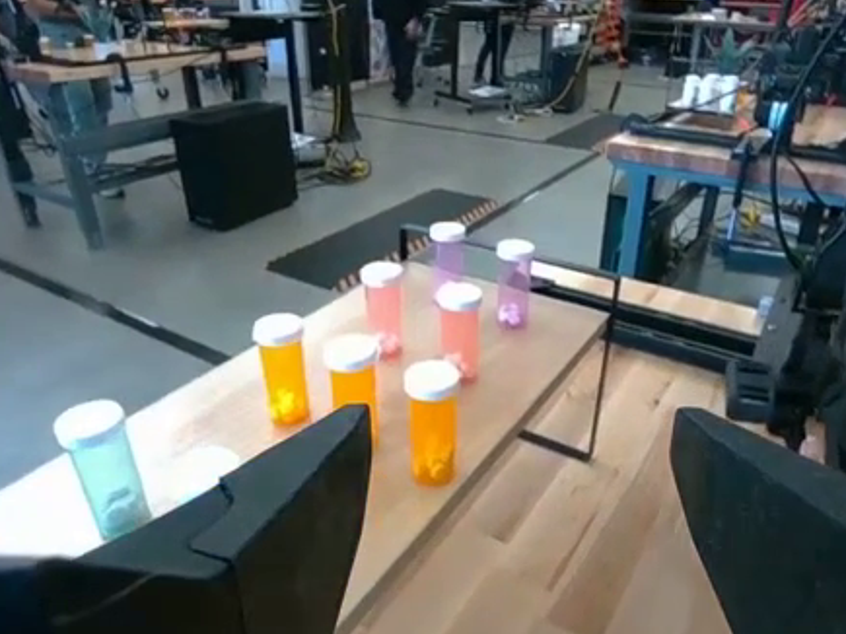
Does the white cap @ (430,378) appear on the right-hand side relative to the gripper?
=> Nope
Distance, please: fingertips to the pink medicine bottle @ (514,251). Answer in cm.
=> About 34.6 cm
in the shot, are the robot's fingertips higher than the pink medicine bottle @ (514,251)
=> Nope
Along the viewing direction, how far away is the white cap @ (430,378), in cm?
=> About 30.4 cm
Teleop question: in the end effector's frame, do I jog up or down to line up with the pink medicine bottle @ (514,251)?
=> Down
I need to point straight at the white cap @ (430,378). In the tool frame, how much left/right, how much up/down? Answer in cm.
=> 3.3 cm to the left, 7.1 cm down
